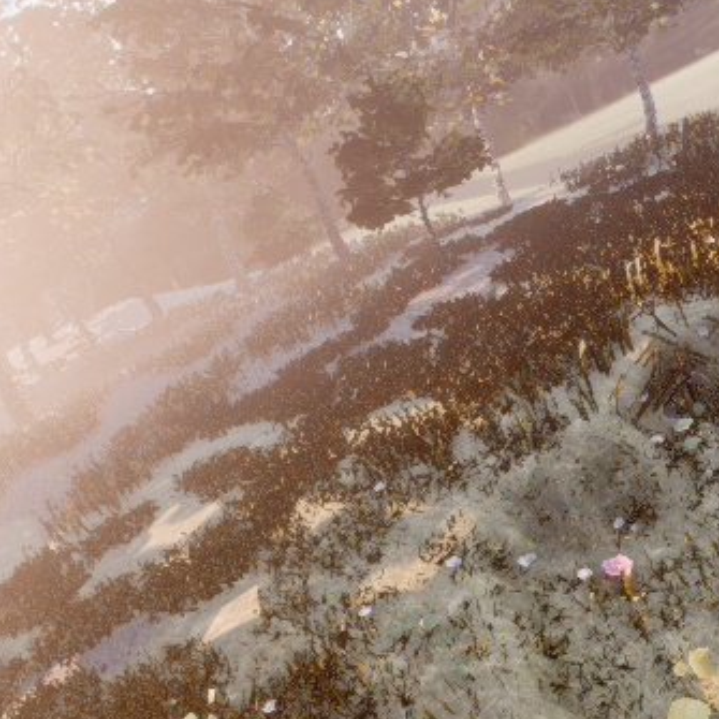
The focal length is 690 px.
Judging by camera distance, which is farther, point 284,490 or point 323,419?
point 323,419

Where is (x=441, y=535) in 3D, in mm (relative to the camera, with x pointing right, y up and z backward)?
(1461, -3147, -12044)

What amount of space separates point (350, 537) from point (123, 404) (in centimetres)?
3535

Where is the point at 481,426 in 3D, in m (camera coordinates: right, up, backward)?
(2.71, -1.49, -14.99)

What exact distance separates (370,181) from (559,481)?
69.4 ft

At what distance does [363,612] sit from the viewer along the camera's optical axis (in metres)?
10.5

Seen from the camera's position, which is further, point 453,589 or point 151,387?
point 151,387

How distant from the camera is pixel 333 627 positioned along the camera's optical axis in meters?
11.1

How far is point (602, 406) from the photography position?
44.8 feet

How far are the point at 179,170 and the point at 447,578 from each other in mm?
59377

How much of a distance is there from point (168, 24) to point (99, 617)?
42.3 m

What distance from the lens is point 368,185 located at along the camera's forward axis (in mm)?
31625

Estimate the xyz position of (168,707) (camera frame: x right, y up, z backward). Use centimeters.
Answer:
(-321, -589, -1143)

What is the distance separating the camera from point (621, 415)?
13.3 m

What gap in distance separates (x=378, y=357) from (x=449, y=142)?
14.0m

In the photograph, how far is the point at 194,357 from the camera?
4891cm

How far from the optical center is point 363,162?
31.6 meters

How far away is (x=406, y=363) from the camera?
22014mm

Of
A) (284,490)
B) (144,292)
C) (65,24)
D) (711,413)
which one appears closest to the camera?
(711,413)

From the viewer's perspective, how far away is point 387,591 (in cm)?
1134

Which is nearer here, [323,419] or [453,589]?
[453,589]

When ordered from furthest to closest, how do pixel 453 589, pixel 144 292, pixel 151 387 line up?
pixel 144 292 → pixel 151 387 → pixel 453 589

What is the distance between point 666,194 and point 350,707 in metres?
22.6
